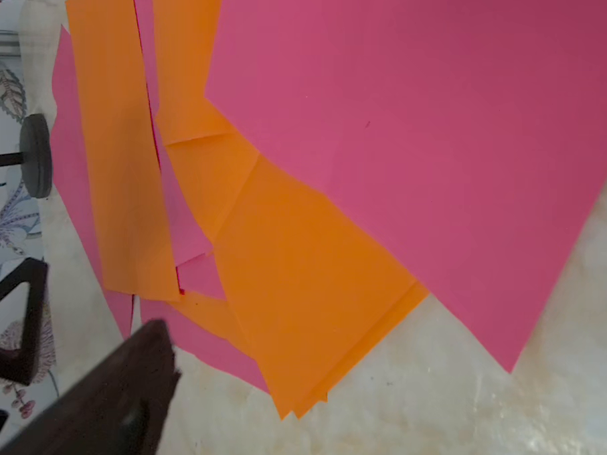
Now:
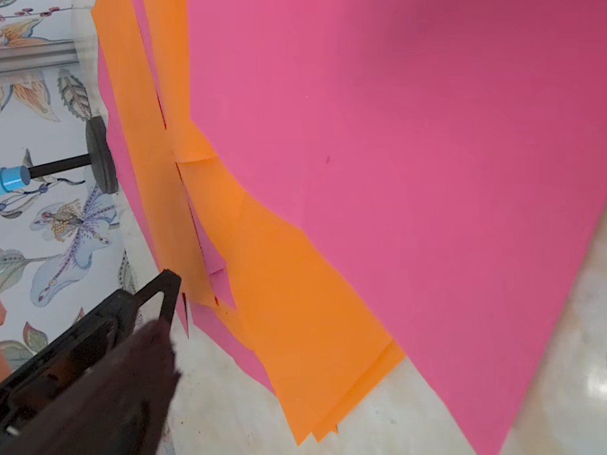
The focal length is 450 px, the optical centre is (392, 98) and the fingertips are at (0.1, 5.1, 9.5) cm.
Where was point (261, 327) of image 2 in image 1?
[251, 308]
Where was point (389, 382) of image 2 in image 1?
[390, 342]
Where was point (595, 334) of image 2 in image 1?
[590, 269]
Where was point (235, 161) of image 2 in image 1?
[255, 130]
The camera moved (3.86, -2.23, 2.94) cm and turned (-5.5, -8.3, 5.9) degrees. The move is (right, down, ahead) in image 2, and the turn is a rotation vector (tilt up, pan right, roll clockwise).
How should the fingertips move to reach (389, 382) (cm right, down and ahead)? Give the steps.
In image 1: (390, 342)
Lens distortion: small
With the camera's turn undone = (390, 342) rotated by (5.5, 8.3, -5.9) degrees = (476, 287)
Parallax in y = 287 - 382 = -95 px
Pixels from centre = 287 - 98 = 189 px
Depth = (focal length × move down - pixels from centre × move ahead) / parallax = (450 × (-2.23) - 189 × 2.94) / (-95) = (-1003.5 - 555.66) / (-95) = -1559.16 / (-95) = 16.4 cm
Right of the camera ≈ -0.1 cm
Down from the camera ≈ 9.7 cm
From the fingertips = (right, down, depth) - fingertips = (-0.1, 9.7, 16.4) - (0.1, 5.1, 9.5) = (-0.2, 4.6, 6.9) cm
Would the fingertips close on that exact spot? no
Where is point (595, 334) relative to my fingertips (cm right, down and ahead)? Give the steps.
In image 1: (590, 269)
Lens distortion: small
With the camera's turn undone = (590, 269) rotated by (5.5, 8.3, -5.9) degrees = (682, 207)
Parallax in y = 207 - 334 = -127 px
Pixels from centre = 207 - 98 = 109 px
Depth = (focal length × move down - pixels from centre × move ahead) / parallax = (450 × (-2.23) - 109 × 2.94) / (-127) = (-1003.5 - 320.46) / (-127) = -1323.96 / (-127) = 10.4 cm
Right of the camera ≈ 4.7 cm
Down from the camera ≈ 5.1 cm
From the fingertips = (right, down, depth) - fingertips = (4.7, 5.1, 10.4) - (0.1, 5.1, 9.5) = (4.6, 0.0, 0.9) cm
Would the fingertips close on that exact spot? maybe
